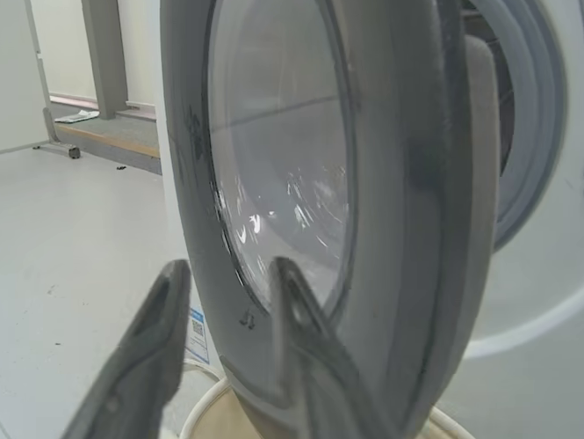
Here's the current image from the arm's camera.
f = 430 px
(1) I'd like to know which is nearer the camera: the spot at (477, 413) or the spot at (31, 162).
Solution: the spot at (477, 413)
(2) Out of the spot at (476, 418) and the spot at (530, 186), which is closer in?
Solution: the spot at (530, 186)
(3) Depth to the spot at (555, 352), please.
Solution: 38 cm
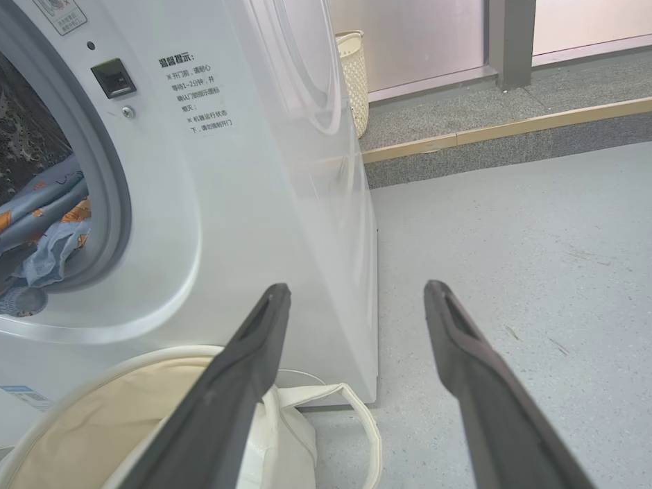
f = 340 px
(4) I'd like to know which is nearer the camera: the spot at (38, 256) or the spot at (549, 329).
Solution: the spot at (38, 256)
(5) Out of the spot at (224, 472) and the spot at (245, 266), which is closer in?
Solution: the spot at (224, 472)
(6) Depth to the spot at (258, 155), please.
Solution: 25 cm
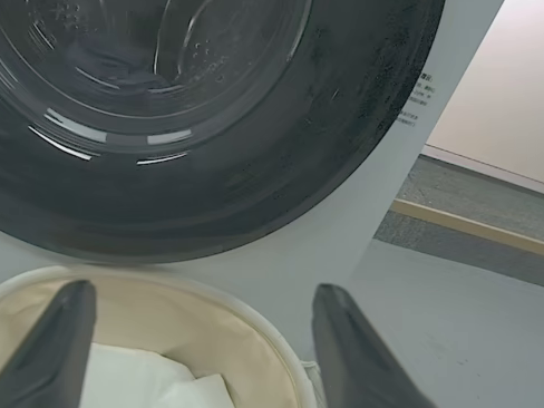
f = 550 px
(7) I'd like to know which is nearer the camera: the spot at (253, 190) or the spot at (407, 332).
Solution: the spot at (253, 190)
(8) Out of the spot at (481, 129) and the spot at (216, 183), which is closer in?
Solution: the spot at (216, 183)
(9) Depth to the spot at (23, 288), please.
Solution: 50 cm
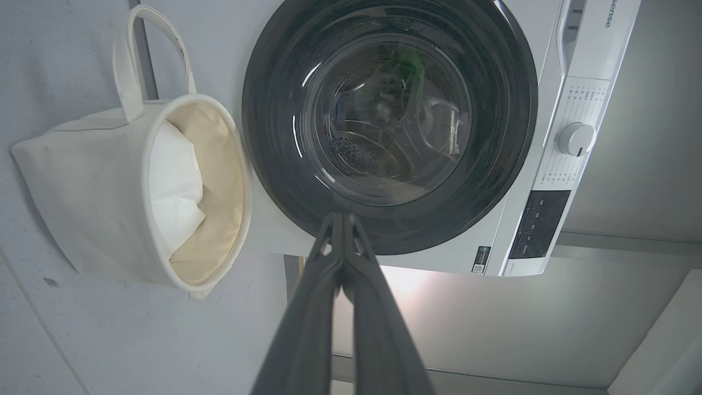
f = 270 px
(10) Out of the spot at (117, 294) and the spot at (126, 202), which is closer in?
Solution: the spot at (126, 202)
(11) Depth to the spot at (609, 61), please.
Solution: 39 cm
